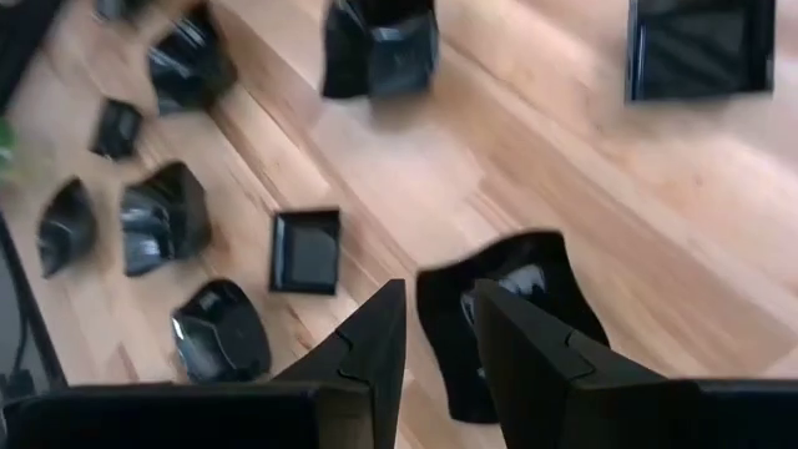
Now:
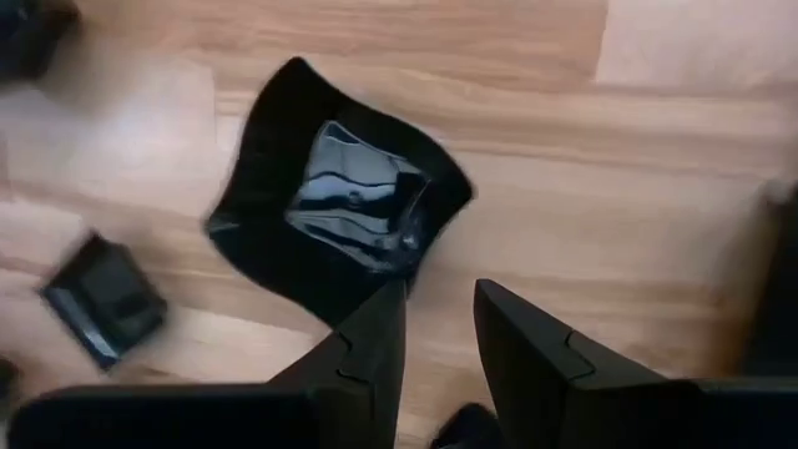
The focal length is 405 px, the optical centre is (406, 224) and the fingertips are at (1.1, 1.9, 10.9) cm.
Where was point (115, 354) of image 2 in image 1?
[280, 285]
